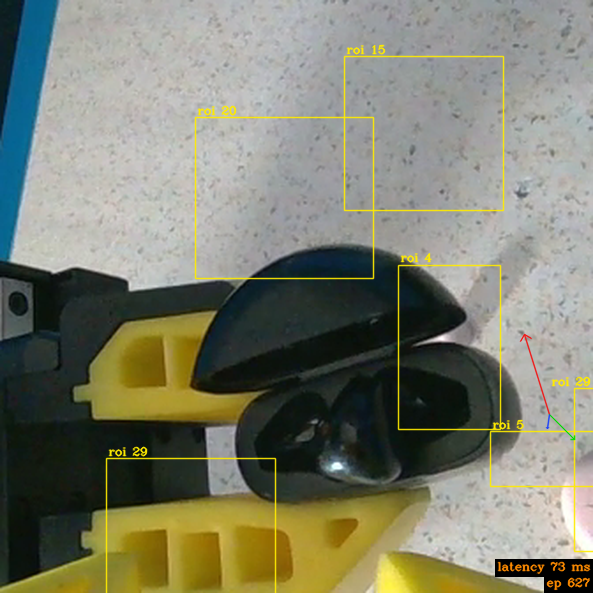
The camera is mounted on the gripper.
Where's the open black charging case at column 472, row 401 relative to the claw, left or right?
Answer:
right
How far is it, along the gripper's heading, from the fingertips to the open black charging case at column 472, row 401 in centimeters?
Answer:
2.1
